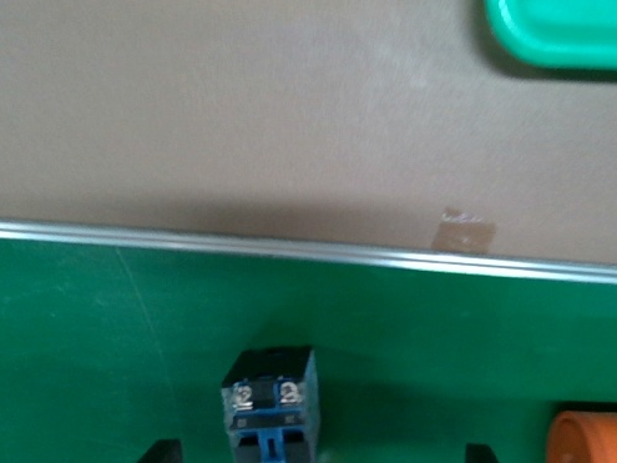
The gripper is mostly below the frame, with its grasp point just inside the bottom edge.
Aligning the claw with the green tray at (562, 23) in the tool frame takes 10.6 cm to the right and 17.2 cm up.
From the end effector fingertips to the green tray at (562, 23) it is 21.7 cm.
